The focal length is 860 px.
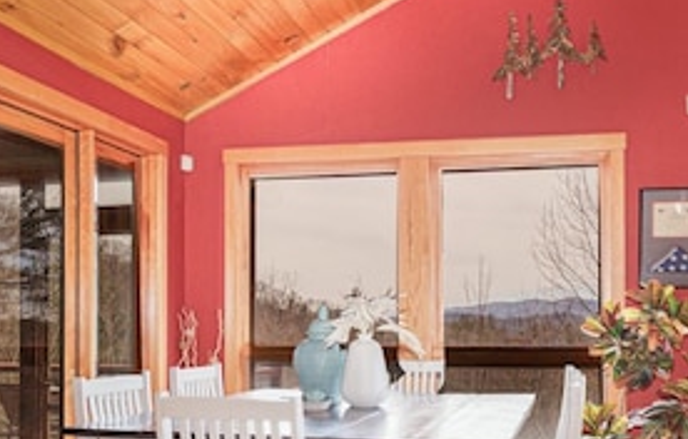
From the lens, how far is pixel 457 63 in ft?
17.7

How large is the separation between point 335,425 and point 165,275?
294cm

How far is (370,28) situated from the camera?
554 cm

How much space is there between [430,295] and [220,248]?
142 cm

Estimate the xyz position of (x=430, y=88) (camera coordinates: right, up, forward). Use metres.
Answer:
(0.54, 0.79, 5.41)

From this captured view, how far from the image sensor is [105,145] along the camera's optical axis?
5107 millimetres

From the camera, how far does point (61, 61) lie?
14.8ft

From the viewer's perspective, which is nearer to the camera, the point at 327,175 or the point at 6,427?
the point at 6,427

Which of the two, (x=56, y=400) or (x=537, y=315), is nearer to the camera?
(x=56, y=400)

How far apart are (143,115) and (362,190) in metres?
1.43

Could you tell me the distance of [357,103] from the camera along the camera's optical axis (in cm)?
552

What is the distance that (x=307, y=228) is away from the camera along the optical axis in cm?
574

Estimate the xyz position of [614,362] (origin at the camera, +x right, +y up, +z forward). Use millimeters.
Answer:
(1458, -773, 4521)

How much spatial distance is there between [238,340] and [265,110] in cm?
150

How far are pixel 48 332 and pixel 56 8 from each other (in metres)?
1.59

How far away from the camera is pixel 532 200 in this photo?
17.6 ft

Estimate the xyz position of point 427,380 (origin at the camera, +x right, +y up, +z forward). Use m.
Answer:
(0.42, -0.81, 4.26)

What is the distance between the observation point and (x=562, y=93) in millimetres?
5207

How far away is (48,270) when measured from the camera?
453 centimetres

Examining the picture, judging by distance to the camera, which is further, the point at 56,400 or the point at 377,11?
the point at 377,11

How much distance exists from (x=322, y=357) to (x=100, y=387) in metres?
0.80
